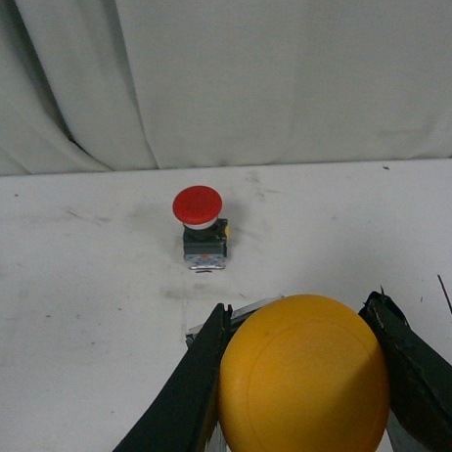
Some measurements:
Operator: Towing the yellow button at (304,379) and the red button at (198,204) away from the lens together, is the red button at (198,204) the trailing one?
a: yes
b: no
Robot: b
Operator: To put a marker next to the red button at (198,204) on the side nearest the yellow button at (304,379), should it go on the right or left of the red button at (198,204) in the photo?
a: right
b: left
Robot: a
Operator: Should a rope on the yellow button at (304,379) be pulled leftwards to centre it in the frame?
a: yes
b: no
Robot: a
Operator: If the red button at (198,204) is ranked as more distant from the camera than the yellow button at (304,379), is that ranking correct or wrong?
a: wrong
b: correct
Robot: b
